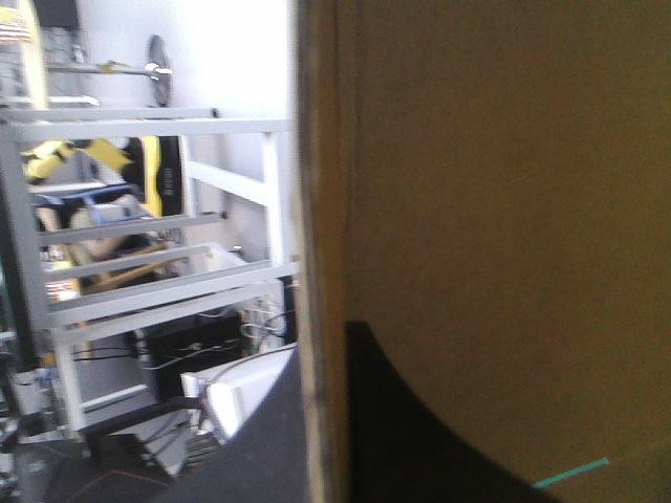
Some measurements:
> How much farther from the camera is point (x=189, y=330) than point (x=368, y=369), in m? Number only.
2.67
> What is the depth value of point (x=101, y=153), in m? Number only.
4.08
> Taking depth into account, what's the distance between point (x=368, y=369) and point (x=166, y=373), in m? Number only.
2.83
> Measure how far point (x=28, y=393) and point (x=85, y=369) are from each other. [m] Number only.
0.69
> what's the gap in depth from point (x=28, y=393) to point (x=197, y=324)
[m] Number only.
0.60
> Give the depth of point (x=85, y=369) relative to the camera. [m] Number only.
2.86
